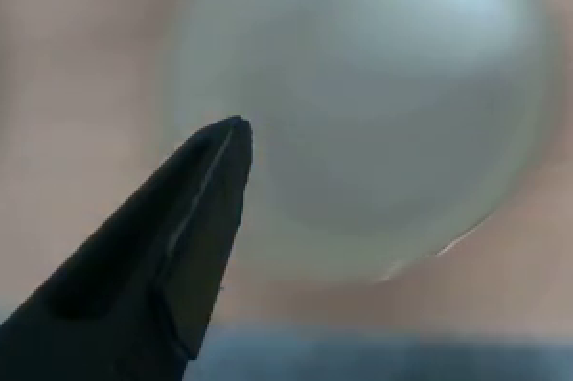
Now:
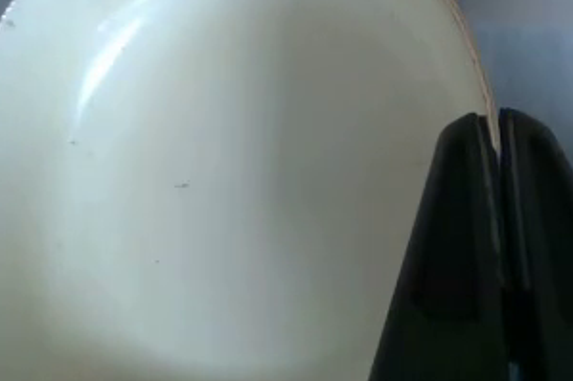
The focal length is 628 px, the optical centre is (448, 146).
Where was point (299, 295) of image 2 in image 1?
out of view
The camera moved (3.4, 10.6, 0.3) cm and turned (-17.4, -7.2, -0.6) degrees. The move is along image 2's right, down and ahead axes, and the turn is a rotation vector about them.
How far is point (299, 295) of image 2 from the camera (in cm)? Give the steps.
Same point in image 1: out of view, so can't triangulate
Depth by eye ≈ 17.9 cm
